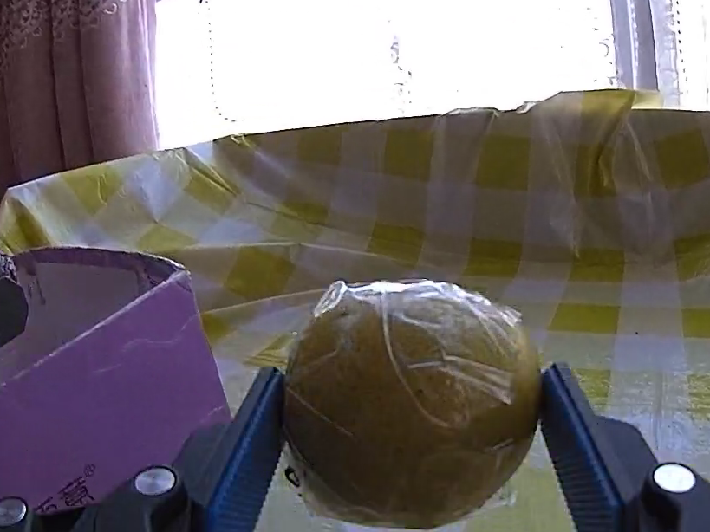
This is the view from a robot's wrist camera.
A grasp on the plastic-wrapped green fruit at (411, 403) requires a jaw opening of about 5 centimeters.
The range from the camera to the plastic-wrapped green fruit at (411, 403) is 10 centimeters.
